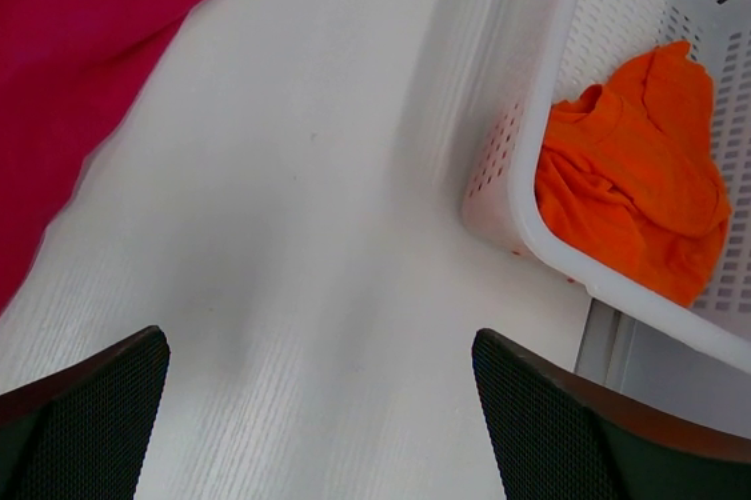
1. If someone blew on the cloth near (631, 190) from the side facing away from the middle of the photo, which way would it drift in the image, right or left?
left
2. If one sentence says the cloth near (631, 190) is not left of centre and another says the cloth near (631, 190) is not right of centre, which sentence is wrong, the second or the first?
the second
